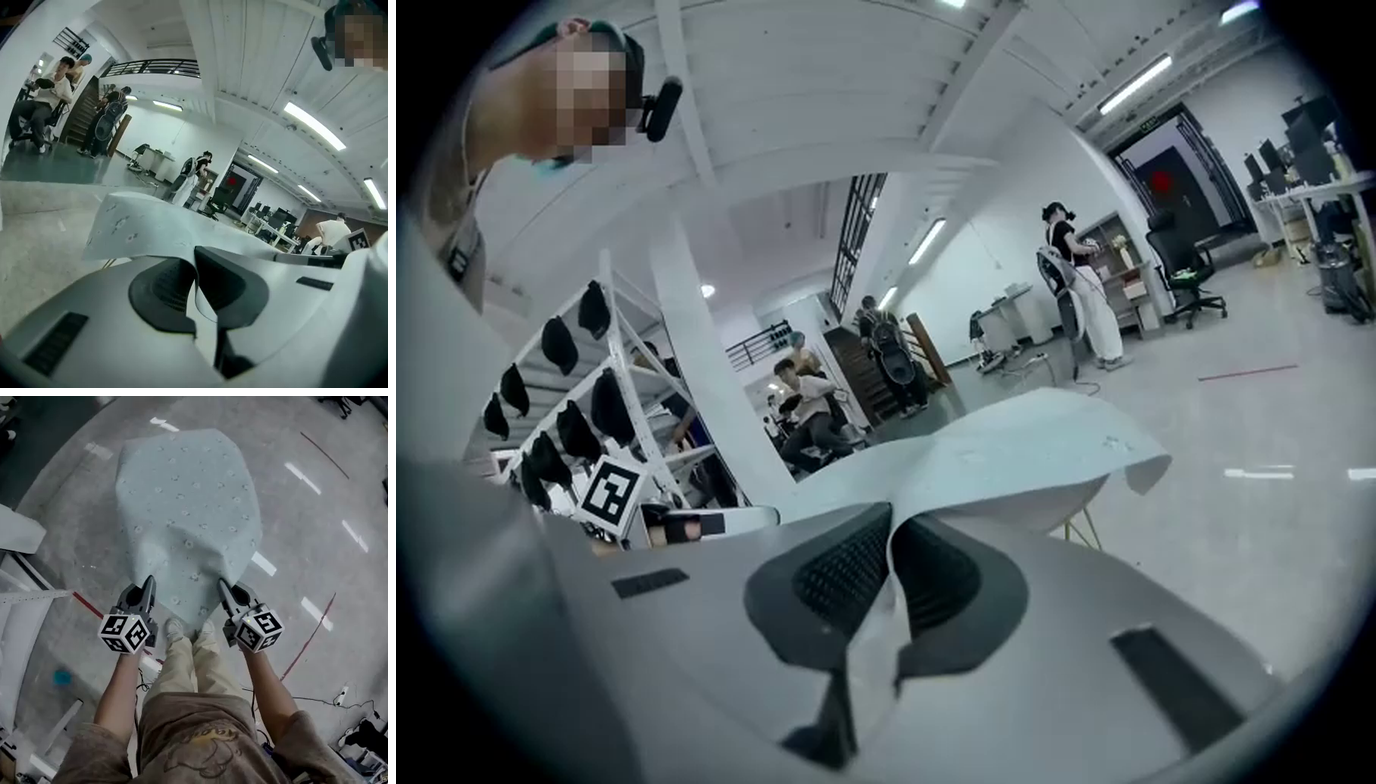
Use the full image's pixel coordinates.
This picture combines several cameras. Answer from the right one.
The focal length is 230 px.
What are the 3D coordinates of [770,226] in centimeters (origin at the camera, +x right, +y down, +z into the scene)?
(-329.0, -434.8, 495.0)

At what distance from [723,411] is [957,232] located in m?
4.211

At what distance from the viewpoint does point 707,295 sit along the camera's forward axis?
5.331 metres

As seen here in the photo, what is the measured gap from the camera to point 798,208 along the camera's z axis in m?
4.963

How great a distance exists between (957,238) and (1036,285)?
1642 mm

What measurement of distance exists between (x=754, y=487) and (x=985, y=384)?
2.301m

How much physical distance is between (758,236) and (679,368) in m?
6.206

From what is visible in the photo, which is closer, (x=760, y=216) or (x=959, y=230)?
(x=959, y=230)

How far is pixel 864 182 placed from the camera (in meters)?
2.965

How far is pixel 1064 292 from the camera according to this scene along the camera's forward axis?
5.335 feet

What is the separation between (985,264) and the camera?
3362 mm

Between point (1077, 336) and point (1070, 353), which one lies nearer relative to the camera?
point (1077, 336)

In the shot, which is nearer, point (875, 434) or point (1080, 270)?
point (1080, 270)

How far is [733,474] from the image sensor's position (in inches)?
41.10

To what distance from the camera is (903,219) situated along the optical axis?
2.951m

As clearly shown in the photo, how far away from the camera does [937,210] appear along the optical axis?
127.86 inches

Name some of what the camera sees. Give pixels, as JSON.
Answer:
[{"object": "cloth", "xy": [1010, 452]}, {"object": "table leg", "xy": [1092, 529]}]

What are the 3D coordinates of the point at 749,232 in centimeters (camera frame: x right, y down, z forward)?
(-372.0, -407.9, 472.8)
